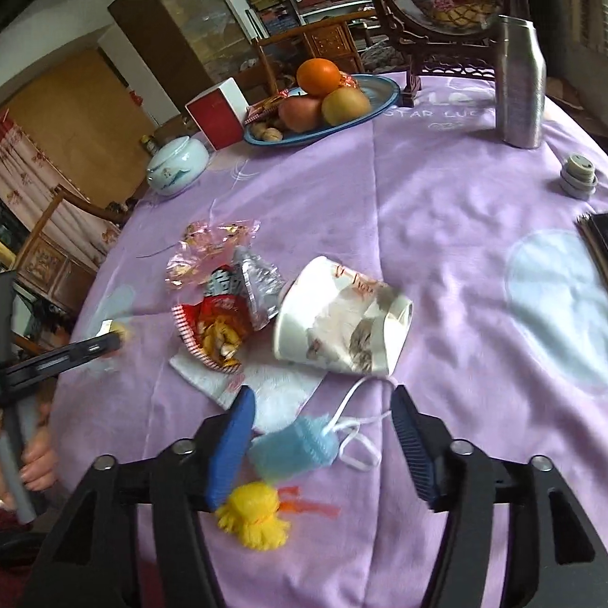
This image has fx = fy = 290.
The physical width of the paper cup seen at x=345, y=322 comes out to three inches.
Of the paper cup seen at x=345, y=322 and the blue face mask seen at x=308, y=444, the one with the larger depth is the paper cup.
